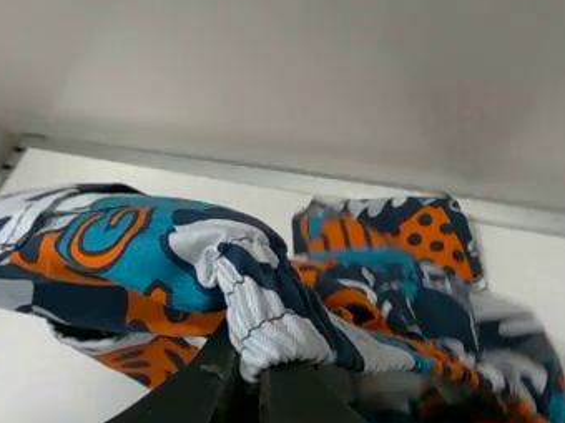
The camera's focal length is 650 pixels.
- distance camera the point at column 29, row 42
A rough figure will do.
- 647 mm
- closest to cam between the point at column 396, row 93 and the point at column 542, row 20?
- the point at column 542, row 20
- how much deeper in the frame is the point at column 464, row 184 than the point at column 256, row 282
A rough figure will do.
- 445 mm
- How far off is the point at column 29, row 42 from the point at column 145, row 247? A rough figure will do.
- 578 mm
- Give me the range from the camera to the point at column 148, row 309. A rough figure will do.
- 154 mm
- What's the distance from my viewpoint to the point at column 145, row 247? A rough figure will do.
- 142 mm
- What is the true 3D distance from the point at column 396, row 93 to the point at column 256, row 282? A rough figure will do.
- 390 mm
